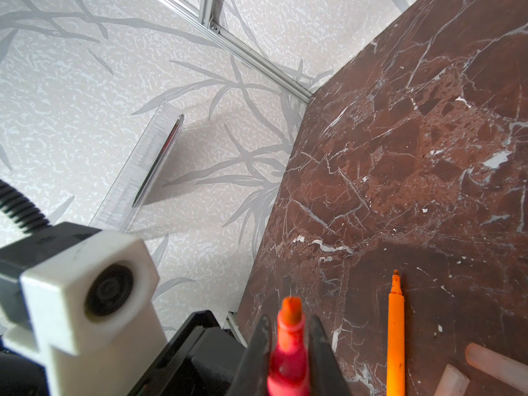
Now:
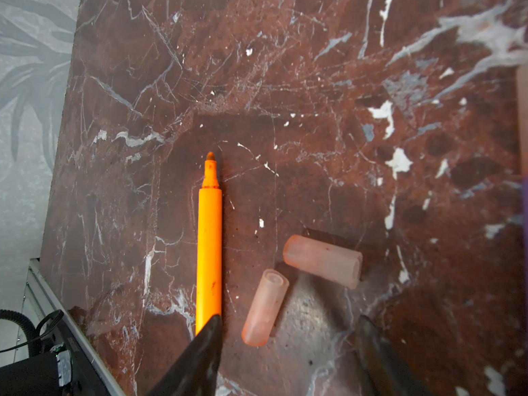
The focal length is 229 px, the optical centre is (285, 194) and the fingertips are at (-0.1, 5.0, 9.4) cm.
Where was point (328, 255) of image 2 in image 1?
[506, 364]
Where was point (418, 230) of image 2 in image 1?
out of view
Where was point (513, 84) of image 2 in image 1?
out of view
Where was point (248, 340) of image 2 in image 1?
out of view
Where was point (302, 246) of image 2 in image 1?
[481, 353]
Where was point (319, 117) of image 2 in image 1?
[487, 263]
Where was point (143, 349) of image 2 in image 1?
out of view
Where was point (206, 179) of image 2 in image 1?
[394, 287]
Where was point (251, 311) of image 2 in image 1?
[436, 395]
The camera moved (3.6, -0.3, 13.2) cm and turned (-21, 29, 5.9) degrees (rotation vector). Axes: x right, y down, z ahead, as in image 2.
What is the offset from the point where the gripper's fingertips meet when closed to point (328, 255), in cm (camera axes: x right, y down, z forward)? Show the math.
In image 1: (506, 364)
Lens distortion: small, but non-square pixels can throw off triangulation
Depth ~ 10.6 cm
Right of the camera ~ 2.0 cm
Down from the camera ~ 2.6 cm
From the fingertips = (right, down, depth) - fingertips = (2.0, 2.6, 10.6) - (-0.1, 5.0, 9.4) = (2.1, -2.4, 1.2) cm
Would closing now pinch that exact spot? no
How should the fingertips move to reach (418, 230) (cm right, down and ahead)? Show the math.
In image 1: out of view, so can't triangulate
Depth ~ 9.6 cm
Right of the camera = (x - centre x) * depth / focal length = (418 - 285) * 9.6 / 229 = 5.6 cm
Down from the camera = (y - centre y) * depth / focal length = (230 - 194) * 9.6 / 229 = 1.5 cm
From the fingertips = (right, down, depth) - fingertips = (5.6, 1.5, 9.6) - (-0.1, 5.0, 9.4) = (5.7, -3.5, 0.2) cm
Would closing now pinch that exact spot? no
